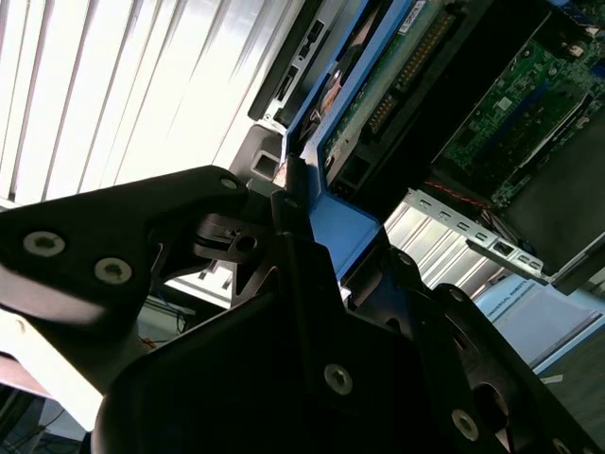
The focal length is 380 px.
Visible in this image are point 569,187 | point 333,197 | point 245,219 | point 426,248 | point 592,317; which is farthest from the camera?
point 592,317

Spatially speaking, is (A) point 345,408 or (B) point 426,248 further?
(B) point 426,248

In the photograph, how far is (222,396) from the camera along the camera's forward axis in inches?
2.36

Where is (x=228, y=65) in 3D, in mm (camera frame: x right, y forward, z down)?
(-82, 419, -178)

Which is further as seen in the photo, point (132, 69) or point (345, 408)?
point (132, 69)

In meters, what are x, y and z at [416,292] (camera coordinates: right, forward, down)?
(0.032, 0.104, 0.019)

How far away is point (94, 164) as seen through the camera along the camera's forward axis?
0.480 m

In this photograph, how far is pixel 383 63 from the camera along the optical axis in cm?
13.7

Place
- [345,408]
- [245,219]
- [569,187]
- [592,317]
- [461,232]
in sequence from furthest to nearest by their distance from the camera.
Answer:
[592,317]
[569,187]
[461,232]
[245,219]
[345,408]

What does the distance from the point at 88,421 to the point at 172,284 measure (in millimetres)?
551

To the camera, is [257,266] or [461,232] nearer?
[257,266]

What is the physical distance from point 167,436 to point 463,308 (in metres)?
0.094

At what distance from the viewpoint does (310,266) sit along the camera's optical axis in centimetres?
8.9

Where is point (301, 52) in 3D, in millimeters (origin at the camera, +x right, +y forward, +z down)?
(0, 259, -120)

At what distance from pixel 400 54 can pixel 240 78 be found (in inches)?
13.16

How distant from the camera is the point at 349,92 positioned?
0.503ft

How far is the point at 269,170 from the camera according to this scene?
450 mm

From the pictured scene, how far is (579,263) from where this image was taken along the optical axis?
35.6 cm

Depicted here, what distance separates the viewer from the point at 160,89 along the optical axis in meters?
0.432

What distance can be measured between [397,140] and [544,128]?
0.340 metres

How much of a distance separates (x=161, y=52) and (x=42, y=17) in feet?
0.408

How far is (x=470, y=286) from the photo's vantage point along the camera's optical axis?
58.8 cm

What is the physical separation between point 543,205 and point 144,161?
0.493 m
